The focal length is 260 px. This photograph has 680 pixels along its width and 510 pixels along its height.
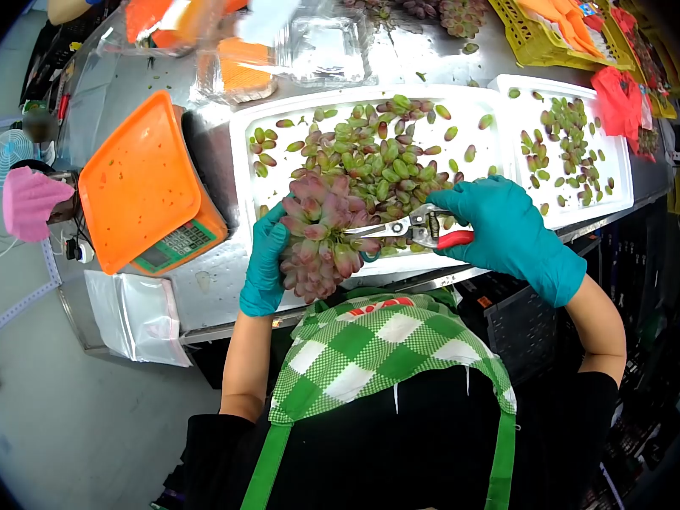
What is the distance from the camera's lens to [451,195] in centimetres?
20.7

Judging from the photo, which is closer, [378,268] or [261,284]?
[261,284]

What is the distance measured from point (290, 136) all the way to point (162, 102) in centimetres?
22.8

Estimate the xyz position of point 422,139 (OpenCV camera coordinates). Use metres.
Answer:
(0.138, -0.193, 0.388)

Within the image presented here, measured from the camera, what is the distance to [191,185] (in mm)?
319

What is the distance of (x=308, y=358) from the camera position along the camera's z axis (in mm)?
200

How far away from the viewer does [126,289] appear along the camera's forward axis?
0.480 meters

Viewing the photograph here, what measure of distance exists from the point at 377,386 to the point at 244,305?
8.14 inches

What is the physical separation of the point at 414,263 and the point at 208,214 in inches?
13.45

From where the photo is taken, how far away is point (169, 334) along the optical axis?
0.502 meters

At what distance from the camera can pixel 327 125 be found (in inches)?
15.06

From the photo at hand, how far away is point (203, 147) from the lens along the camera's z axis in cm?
42.0

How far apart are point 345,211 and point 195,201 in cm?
22.8

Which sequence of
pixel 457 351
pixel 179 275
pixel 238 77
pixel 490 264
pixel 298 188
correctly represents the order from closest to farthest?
pixel 457 351, pixel 490 264, pixel 298 188, pixel 238 77, pixel 179 275

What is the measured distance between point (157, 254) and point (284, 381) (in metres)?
0.391

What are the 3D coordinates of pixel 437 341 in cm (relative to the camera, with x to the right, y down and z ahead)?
(7.4, 6.5, 18.0)

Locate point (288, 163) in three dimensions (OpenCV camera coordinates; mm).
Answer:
(-85, -151, 408)

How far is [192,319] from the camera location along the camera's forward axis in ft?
1.673

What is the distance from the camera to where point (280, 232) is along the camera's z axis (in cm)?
23.5

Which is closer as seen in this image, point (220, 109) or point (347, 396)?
point (347, 396)

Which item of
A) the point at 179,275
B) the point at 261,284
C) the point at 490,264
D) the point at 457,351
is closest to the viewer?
the point at 457,351

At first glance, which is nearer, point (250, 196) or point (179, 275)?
point (250, 196)

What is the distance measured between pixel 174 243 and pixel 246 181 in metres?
0.178
